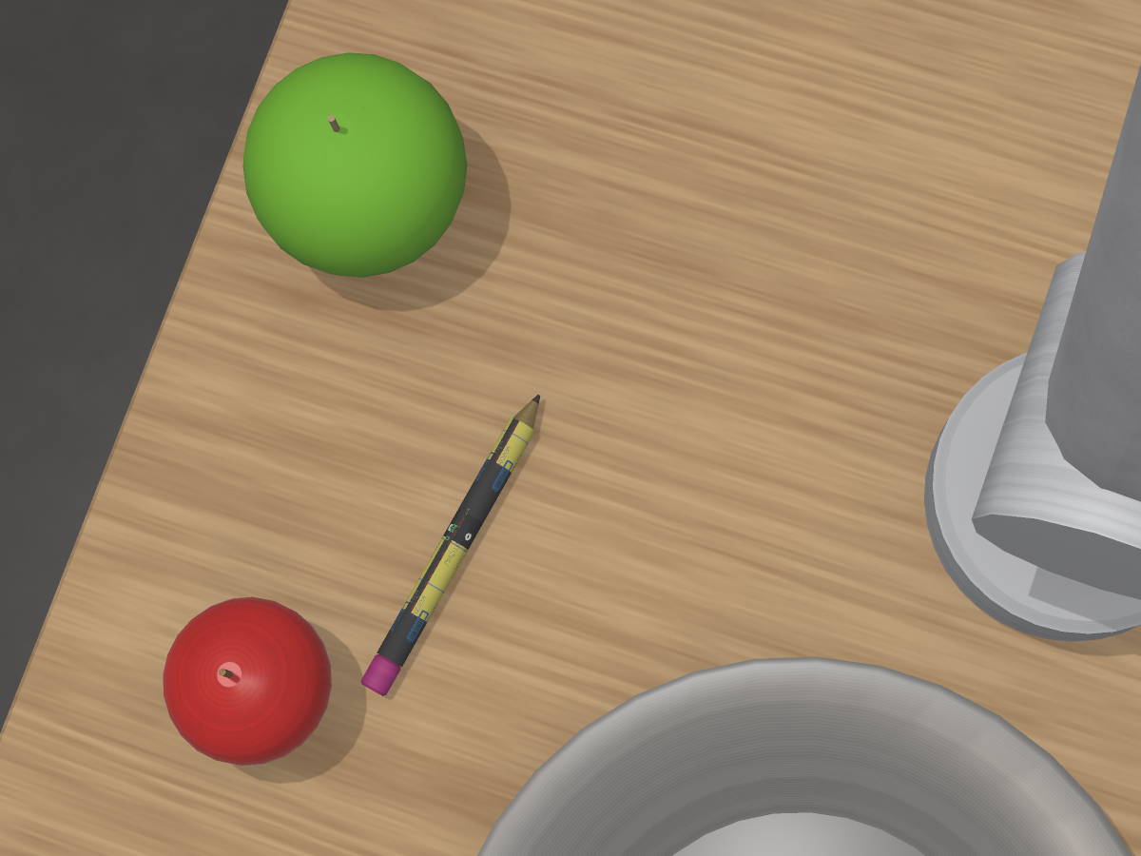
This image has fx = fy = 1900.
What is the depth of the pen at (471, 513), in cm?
70.4
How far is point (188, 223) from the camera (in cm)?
172.0
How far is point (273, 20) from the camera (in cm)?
175.6
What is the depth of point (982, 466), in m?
0.674
